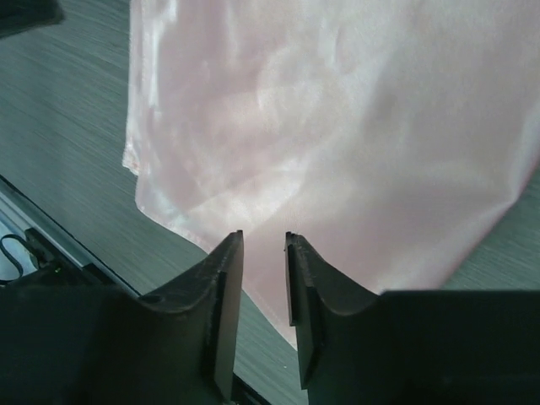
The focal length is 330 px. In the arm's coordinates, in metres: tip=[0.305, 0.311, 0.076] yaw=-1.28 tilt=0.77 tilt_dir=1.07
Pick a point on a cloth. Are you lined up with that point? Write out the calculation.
Cloth: pixel (369, 128)
Spot straight below the gripper: (322, 204)
Offset right in the picture ≈ 0.024 m
Offset up in the picture ≈ 0.047 m
Picture right, in the arm's axes = (cos(yaw), sin(yaw)) = (cos(-1.28), sin(-1.28)) = (0.287, -0.958)
Picture up, in the arm's axes = (-sin(yaw), cos(yaw)) = (0.958, 0.287)
Move = offset right × picture right + offset up × picture up = 0.024 × (0.287, -0.958) + 0.047 × (0.958, 0.287) = (0.052, -0.010) m
Goal = tip + move = (0.305, 0.311) + (0.052, -0.010) = (0.357, 0.301) m
Distance to move = √(0.052² + (-0.010)²) = 0.053 m
Lined up (within 0.02 m)? 0.053 ≥ 0.02, so no
